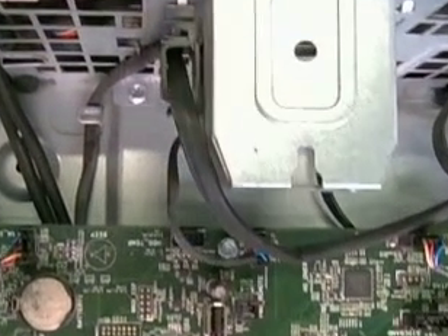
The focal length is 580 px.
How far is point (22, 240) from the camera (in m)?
0.21
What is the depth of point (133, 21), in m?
0.18
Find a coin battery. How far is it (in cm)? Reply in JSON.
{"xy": [48, 303], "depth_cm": 22.0}
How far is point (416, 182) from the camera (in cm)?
24.3
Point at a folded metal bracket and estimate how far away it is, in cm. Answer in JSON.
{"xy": [304, 53], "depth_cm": 15.1}
